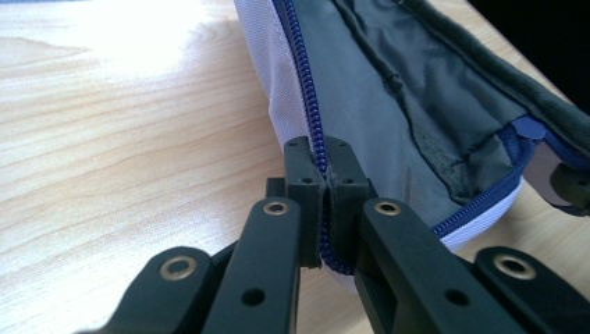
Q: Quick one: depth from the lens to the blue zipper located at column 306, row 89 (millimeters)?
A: The blue zipper located at column 306, row 89 sits about 101 millimeters away.
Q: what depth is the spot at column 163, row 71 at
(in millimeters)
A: 191 millimeters from the camera.
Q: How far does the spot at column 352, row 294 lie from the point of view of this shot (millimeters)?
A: 157 millimeters.
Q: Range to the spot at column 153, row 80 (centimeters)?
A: The depth is 18.5 centimeters.
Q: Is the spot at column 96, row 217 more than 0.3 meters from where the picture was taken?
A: no
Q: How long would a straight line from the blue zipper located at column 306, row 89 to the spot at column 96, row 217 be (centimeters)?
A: It comes to 11.6 centimeters.
